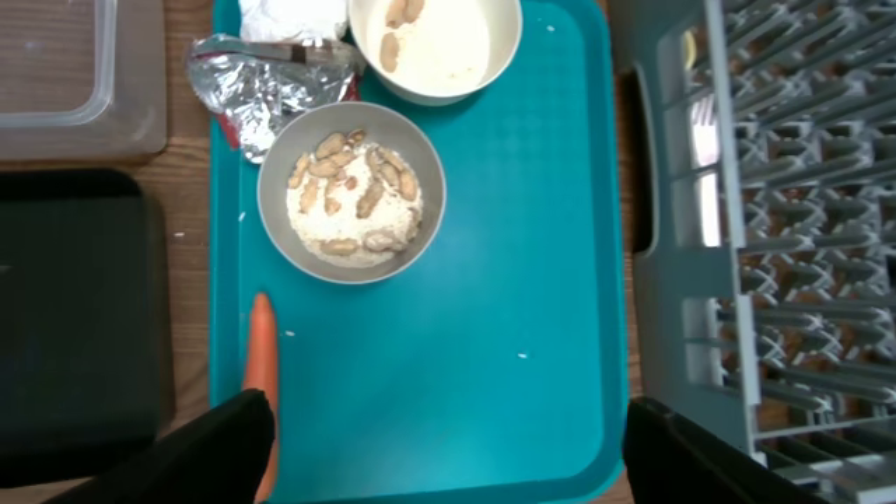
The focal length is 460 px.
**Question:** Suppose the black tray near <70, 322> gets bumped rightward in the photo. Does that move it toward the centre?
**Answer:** yes

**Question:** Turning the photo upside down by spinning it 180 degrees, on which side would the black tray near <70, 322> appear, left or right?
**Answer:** right

